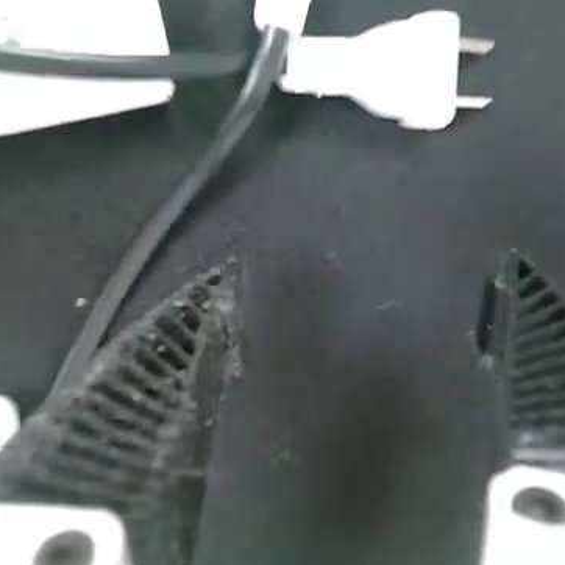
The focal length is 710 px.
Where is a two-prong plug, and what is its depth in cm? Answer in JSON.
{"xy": [389, 74], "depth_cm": 14.6}
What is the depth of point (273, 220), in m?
0.155
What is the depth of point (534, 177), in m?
0.171
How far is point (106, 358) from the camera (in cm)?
9.9
